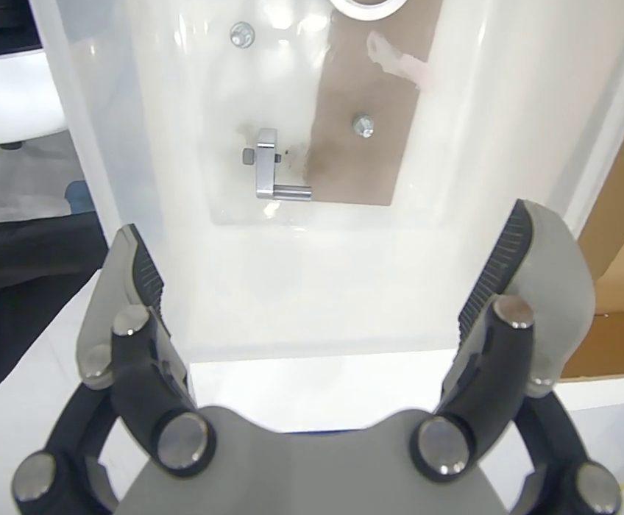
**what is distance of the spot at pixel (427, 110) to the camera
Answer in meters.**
0.207 meters

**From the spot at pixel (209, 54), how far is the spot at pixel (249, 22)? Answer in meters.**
0.027 meters

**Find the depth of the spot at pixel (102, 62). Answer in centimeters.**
16.8 centimeters

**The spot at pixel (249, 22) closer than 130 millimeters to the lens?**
no

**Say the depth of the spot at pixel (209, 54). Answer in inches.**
6.8 inches

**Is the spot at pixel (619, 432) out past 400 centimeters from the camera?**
no

